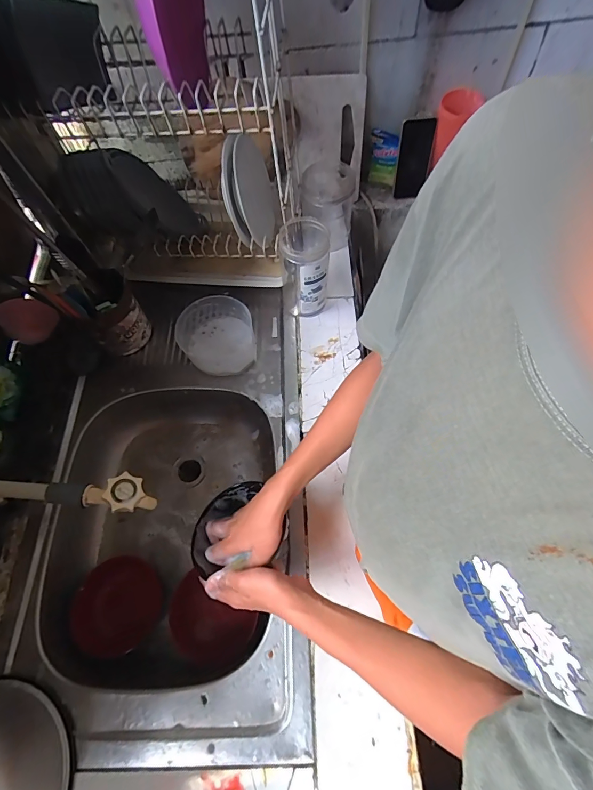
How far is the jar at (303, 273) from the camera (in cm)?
69.1
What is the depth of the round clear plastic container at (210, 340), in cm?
70.7
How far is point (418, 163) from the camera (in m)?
0.84
